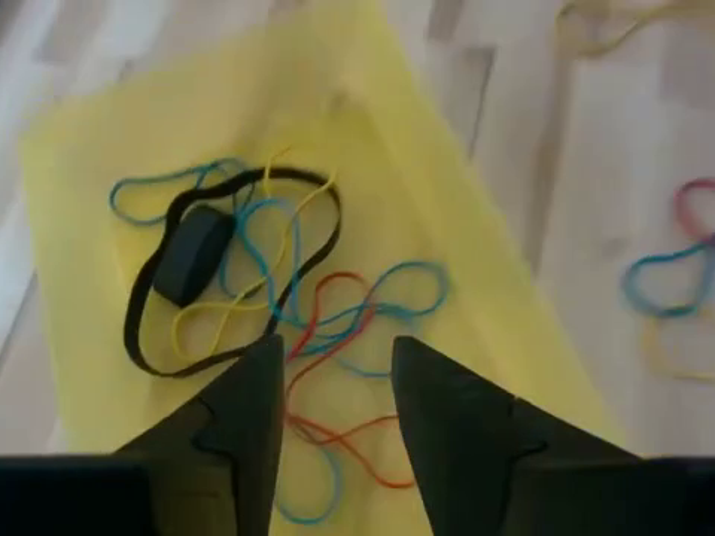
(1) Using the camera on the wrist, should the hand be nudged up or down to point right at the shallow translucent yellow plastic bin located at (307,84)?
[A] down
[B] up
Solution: B
